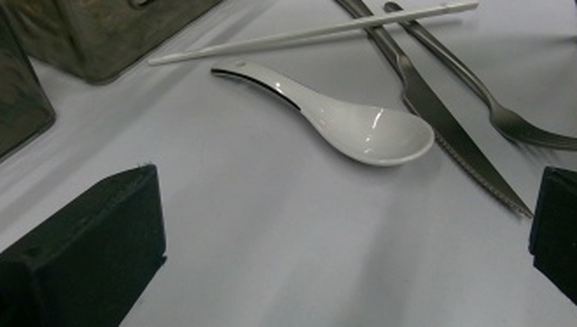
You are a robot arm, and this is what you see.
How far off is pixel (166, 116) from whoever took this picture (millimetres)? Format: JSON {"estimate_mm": 208}
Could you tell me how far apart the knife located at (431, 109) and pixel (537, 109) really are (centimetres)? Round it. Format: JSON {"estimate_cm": 8}
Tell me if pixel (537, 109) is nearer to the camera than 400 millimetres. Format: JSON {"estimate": true}
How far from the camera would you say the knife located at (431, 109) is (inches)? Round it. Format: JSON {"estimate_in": 9}
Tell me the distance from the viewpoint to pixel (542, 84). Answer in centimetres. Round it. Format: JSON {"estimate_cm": 25}
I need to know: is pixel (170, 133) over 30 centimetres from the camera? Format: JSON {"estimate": false}
